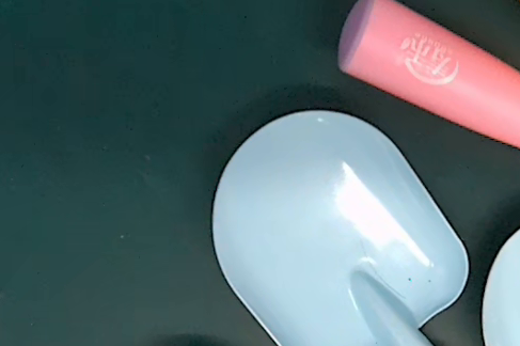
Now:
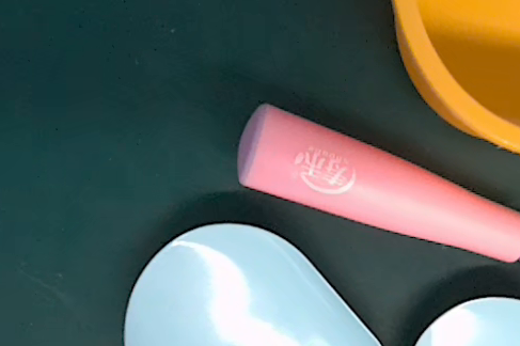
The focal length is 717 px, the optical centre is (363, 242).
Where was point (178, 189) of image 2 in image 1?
[270, 79]
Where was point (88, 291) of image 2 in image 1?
[174, 174]
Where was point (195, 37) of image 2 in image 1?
out of view
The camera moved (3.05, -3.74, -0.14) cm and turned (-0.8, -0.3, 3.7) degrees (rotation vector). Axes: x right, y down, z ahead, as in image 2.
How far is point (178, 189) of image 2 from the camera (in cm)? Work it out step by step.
In image 1: (270, 79)
Lens distortion: small, but non-square pixels can throw off triangulation
Depth ≈ 25.1 cm
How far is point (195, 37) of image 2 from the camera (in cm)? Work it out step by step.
In image 1: out of view, so can't triangulate
Depth ≈ 24.7 cm
